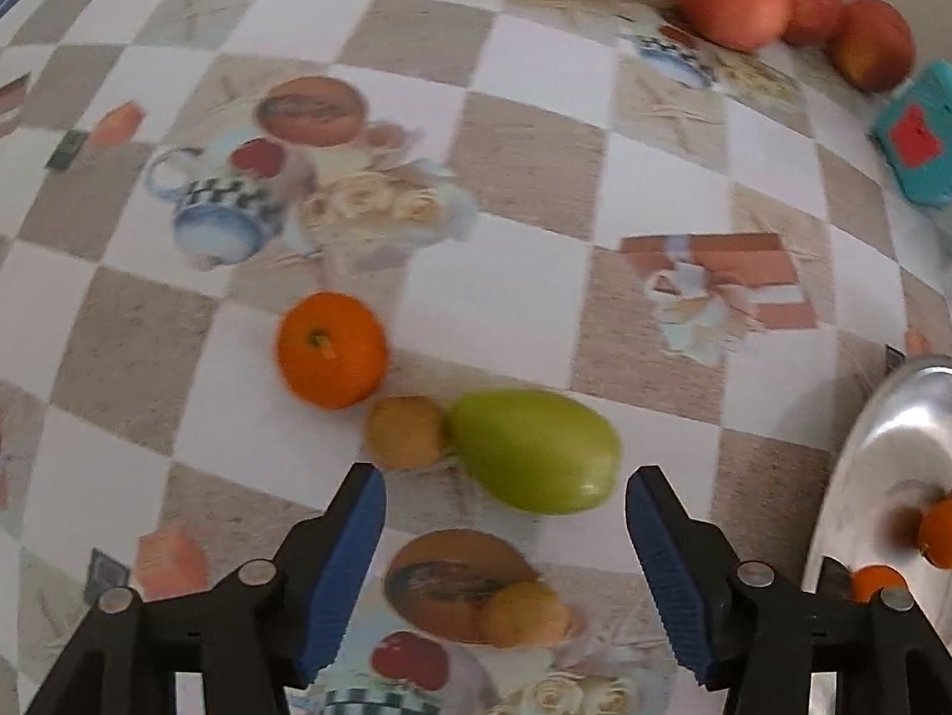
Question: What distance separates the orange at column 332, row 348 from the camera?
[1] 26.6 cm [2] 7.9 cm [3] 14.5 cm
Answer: 3

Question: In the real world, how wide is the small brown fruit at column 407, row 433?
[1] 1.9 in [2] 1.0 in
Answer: 2

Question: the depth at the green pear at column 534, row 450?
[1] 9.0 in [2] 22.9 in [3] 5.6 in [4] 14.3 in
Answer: 3

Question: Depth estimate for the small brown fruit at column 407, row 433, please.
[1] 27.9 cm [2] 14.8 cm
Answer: 2

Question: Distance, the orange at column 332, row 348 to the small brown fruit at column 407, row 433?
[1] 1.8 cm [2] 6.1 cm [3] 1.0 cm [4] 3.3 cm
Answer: 4

